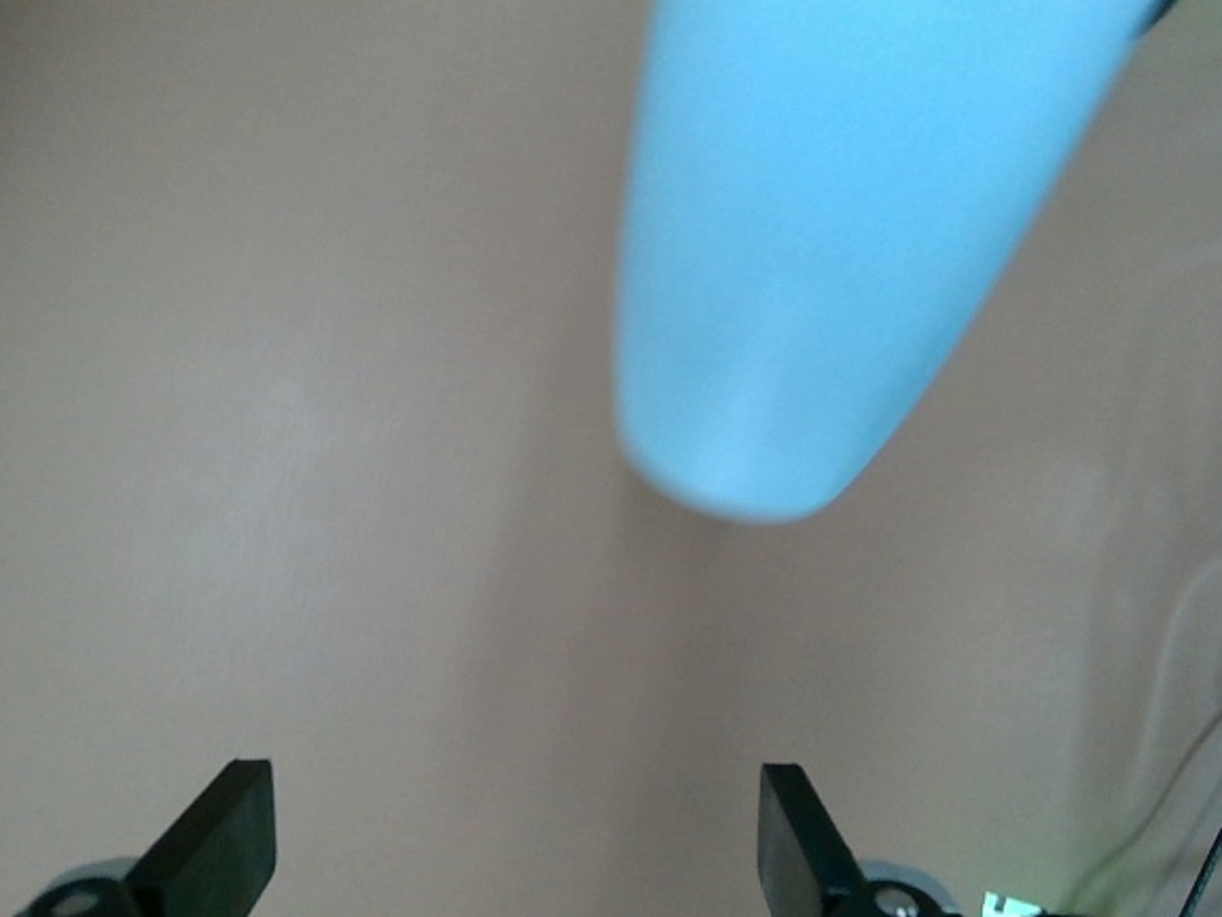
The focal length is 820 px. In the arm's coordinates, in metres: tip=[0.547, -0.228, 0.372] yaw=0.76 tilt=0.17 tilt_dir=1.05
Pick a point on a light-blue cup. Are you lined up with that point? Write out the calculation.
Light-blue cup: at (865, 117)
Where the gripper would land: (462, 541)
Offset right in the image ~ 0.083 m
Offset up in the image ~ 0.140 m
Image right, in the arm's axes = (cos(yaw), sin(yaw)) = (cos(0.76), sin(0.76)) = (0.725, 0.689)
Image up, in the arm's axes = (-sin(yaw), cos(yaw)) = (-0.689, 0.725)
Move = offset right * image right + offset up * image up = 0.083 * (0.725, 0.689) + 0.140 * (-0.689, 0.725) = (-0.036, 0.159) m
New position = tip + move = (0.547, -0.228) + (-0.036, 0.159) = (0.511, -0.069) m
Length of the move = sqrt((-0.036)**2 + 0.159**2) = 0.163 m
Lined up (within 0.02 m)? 0.163 >= 0.02, so no
